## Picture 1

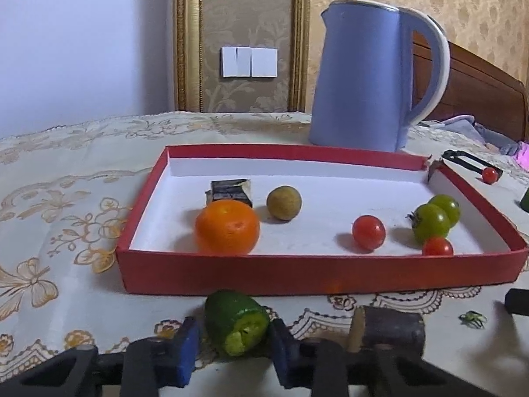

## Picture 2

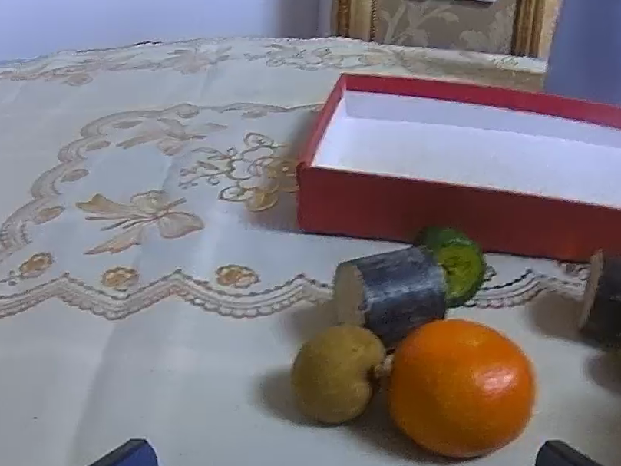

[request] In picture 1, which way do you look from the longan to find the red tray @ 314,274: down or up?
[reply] down
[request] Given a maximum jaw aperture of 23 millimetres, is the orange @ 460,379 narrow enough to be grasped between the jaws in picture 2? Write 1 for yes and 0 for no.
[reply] 0
